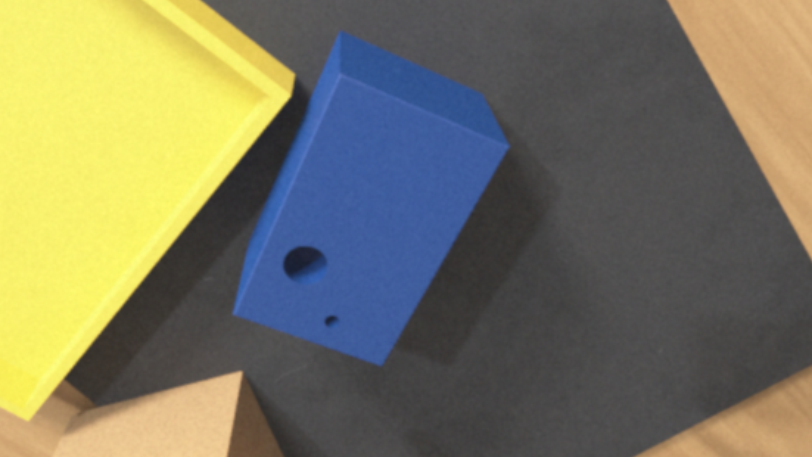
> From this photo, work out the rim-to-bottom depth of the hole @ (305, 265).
1.2 centimeters
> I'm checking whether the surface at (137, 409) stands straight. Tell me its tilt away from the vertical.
0°
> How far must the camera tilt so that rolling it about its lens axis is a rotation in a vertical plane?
62°
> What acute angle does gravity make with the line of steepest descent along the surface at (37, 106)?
90°
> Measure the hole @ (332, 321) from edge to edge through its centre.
0.4 centimeters
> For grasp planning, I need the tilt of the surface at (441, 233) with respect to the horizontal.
0°
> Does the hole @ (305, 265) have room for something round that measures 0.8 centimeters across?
Yes
